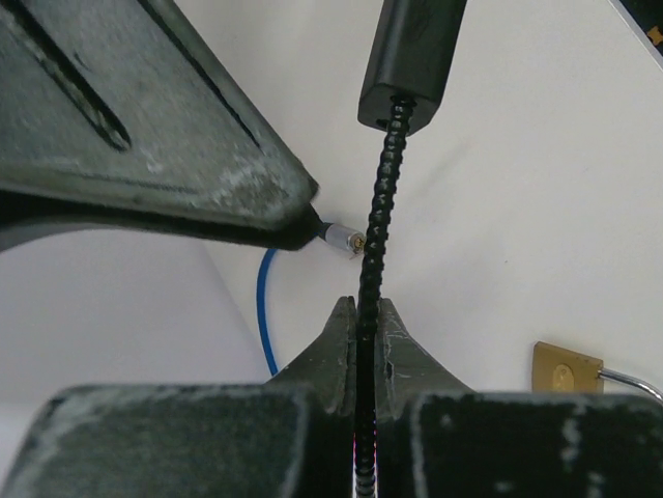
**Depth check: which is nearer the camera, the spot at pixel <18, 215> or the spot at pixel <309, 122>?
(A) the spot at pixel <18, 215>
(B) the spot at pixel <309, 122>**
A

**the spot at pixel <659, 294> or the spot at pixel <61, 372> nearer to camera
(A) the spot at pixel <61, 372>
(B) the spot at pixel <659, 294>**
B

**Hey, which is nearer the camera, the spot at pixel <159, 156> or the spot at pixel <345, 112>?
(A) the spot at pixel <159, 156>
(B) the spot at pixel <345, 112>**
A

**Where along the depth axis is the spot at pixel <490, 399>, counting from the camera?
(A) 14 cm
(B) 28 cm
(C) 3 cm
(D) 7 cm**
C

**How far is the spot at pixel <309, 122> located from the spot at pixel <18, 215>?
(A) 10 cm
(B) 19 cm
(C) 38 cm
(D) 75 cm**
C

